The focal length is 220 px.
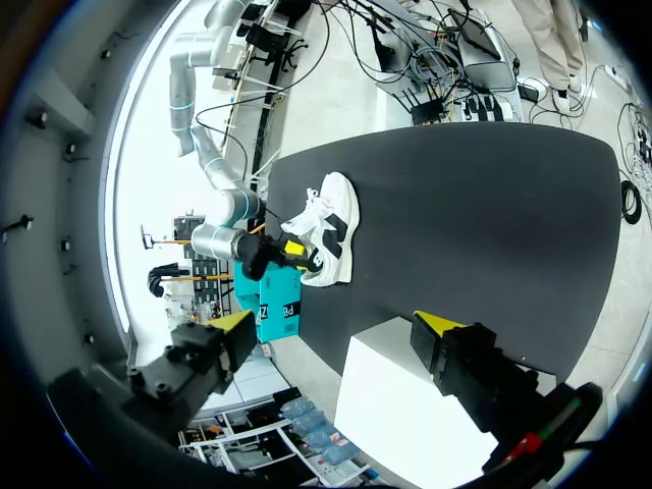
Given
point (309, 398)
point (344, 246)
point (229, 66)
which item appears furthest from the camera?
point (229, 66)

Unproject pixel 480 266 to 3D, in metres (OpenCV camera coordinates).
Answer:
(0.244, 0.048, 0.294)

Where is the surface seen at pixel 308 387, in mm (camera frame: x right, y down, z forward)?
(-326, 1948, 2267)

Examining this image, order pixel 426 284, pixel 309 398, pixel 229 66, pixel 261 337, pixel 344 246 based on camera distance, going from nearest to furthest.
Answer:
1. pixel 426 284
2. pixel 344 246
3. pixel 261 337
4. pixel 309 398
5. pixel 229 66

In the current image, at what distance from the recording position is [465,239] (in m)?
0.318

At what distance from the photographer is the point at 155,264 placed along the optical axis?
8.115 feet

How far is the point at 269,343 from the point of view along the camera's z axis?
10.294 ft

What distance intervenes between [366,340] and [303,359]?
7.978ft

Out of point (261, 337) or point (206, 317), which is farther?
point (206, 317)

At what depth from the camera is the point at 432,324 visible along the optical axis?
8.6 centimetres

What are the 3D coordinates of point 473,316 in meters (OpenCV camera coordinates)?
(0.244, 0.138, 0.298)

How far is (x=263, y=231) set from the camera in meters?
2.735

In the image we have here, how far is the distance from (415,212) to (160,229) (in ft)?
11.402

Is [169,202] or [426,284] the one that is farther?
[169,202]

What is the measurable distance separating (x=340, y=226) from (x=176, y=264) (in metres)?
2.750

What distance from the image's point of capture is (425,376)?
0.230 metres

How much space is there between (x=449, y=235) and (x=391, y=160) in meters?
0.207

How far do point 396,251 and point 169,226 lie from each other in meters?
3.383

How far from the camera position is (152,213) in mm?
2355

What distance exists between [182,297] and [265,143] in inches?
116.20

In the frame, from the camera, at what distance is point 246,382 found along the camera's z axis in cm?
254.4

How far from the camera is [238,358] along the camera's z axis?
8.6cm

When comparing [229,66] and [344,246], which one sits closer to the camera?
[344,246]
